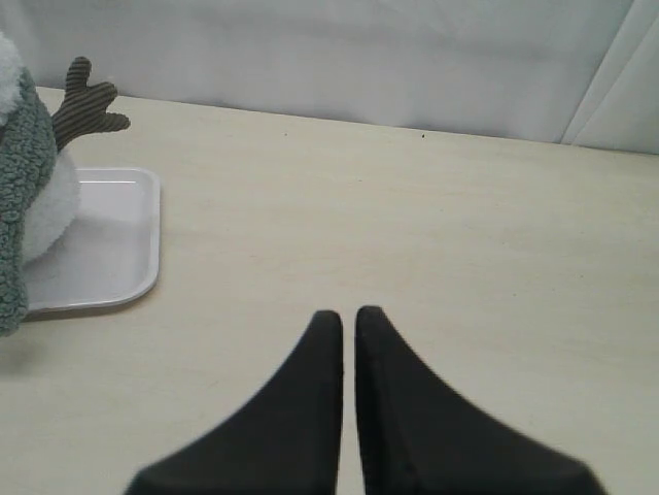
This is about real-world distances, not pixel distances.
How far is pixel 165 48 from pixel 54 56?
0.484 ft

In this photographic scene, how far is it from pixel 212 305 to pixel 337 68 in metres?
0.407

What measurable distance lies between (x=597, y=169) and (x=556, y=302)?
315 millimetres

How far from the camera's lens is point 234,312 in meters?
0.376

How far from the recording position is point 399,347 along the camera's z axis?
0.094 m

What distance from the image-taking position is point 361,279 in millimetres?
426

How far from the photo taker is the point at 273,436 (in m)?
0.065

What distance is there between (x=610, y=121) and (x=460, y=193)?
294mm

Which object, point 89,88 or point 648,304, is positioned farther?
point 648,304

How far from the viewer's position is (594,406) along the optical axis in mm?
348

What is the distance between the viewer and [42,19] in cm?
64.1

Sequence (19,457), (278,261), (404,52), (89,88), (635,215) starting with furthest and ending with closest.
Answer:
(404,52) > (635,215) > (278,261) > (89,88) > (19,457)

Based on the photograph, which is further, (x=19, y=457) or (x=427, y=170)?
(x=427, y=170)

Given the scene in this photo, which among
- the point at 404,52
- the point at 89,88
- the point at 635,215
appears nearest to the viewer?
the point at 89,88

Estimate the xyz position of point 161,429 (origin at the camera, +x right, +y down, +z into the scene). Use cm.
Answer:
(-9.6, 11.6, 29.4)

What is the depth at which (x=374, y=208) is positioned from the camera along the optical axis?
521 mm

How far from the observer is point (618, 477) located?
12.06 inches

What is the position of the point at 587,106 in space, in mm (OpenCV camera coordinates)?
(352, -164, 696)

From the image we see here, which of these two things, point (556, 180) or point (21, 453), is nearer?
point (21, 453)

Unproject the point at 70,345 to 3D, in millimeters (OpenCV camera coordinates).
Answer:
(-169, 77, 335)

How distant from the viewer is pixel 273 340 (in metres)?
0.360

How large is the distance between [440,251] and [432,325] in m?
0.100

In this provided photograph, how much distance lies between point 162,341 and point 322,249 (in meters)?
0.164
